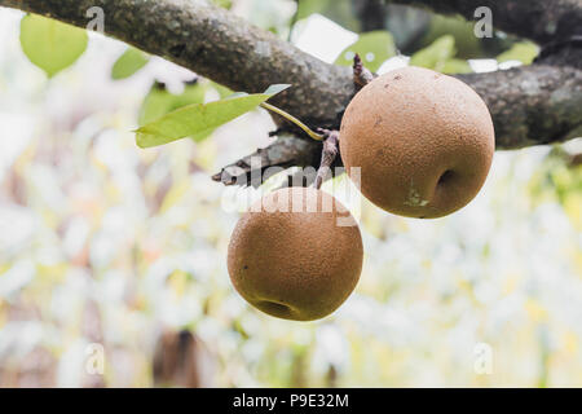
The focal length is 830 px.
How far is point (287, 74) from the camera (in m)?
0.511
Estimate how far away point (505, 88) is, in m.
0.564
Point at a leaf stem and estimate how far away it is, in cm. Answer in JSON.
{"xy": [292, 120], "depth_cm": 47.4}
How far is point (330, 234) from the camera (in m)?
0.421
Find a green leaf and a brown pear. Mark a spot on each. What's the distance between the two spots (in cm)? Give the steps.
Green leaf: pixel (199, 118), depth ≈ 39.1 cm
Brown pear: pixel (418, 142), depth ≈ 39.0 cm
Difference in the image plane ≈ 10.3 cm
Depth difference = 39.1 − 39.0 = 0.1 cm
Straight-line distance = √(difference in the image plane² + depth difference²) = √(10.3² + 0.1²) = 10.3 cm
